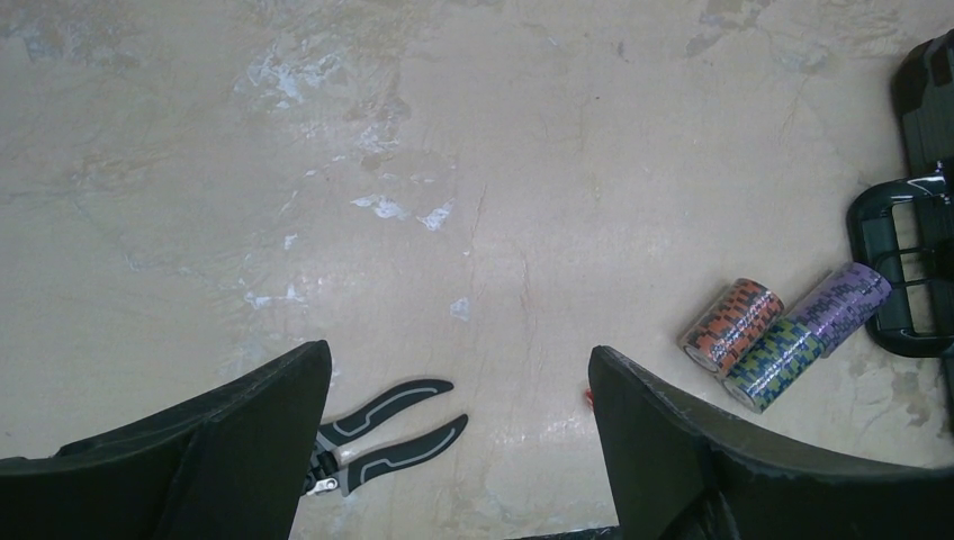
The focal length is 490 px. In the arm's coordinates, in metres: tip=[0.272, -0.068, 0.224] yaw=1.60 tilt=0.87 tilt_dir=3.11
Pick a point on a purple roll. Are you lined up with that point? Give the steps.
Purple roll: pixel (846, 298)
Where the gripper would land, going straight down: (448, 313)
Gap right in the picture: about 0.291 m
Gap up in the picture: about 0.014 m
Picture right, in the arm's axes = (cos(yaw), sin(yaw)) = (cos(1.60), sin(1.60)) = (-0.029, 1.000)
Picture up, in the arm's axes = (-sin(yaw), cos(yaw)) = (-1.000, -0.029)
Move = gap right * picture right + gap up * picture up = 0.291 * (-0.029, 1.000) + 0.014 * (-1.000, -0.029) = (-0.022, 0.291) m
Goal = tip + move = (0.272, -0.068) + (-0.022, 0.291) = (0.250, 0.223) m
Distance to move = sqrt((-0.022)^2 + 0.291^2) = 0.292 m
Lined up (within 0.02 m)? 0.292 >= 0.02, so no
